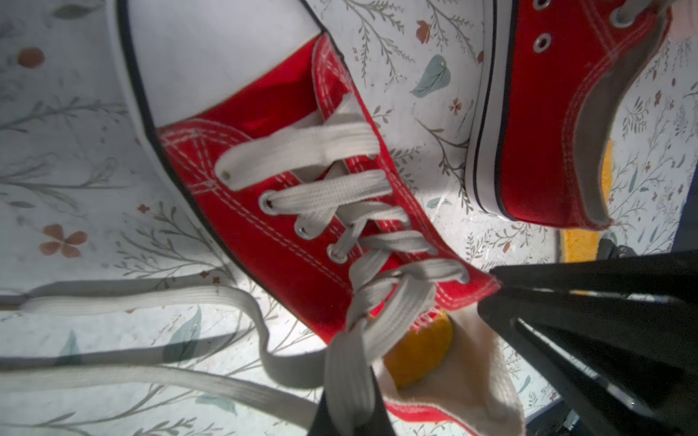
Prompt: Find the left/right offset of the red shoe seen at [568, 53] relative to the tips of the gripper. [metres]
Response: Right by 0.113 m.

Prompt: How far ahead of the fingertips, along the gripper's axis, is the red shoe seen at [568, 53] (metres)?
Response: 0.086 m.

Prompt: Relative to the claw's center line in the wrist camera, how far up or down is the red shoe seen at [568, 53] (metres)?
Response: Up by 0.102 m.

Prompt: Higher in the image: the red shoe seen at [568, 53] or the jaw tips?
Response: The red shoe seen at [568, 53].

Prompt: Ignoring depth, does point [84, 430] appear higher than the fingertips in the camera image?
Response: No.

